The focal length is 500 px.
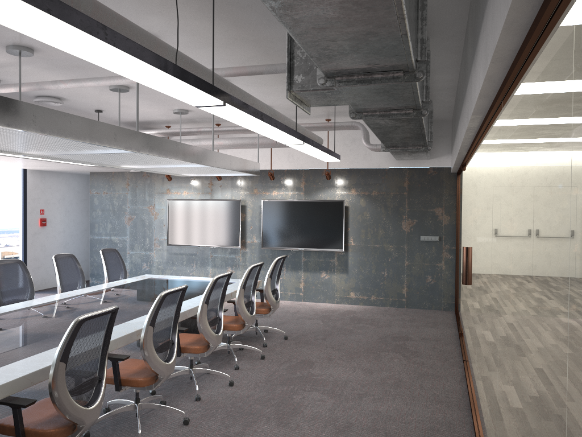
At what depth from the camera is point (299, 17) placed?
2331 millimetres

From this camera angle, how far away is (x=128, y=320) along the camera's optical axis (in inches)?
184

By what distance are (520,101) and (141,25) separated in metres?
3.35

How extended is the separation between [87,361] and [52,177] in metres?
8.95

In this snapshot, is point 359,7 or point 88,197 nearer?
point 359,7

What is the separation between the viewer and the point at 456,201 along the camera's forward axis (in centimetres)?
885

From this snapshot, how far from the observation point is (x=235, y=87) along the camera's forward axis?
4553 millimetres

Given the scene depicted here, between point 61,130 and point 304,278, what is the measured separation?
6517 millimetres

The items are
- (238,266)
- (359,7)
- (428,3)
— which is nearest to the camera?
(359,7)

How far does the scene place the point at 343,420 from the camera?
428 centimetres

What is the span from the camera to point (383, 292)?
30.3 feet

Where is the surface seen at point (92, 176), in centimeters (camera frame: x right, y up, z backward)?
(-430, 92, -1095)

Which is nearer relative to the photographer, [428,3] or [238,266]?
[428,3]

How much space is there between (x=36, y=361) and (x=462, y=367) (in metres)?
4.40

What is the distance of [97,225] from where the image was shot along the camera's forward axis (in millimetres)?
10932

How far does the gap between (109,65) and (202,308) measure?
2866mm

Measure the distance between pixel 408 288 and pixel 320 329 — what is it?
7.85 feet

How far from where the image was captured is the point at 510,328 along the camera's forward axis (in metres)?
2.38

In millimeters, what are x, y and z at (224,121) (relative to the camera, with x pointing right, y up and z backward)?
(-1209, 1754, -9122)

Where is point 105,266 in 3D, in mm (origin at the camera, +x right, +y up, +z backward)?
(-2693, -689, -7314)

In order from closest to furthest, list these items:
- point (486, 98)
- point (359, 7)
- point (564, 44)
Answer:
point (564, 44) → point (359, 7) → point (486, 98)

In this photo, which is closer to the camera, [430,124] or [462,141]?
[462,141]

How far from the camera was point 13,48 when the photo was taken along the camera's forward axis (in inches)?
192
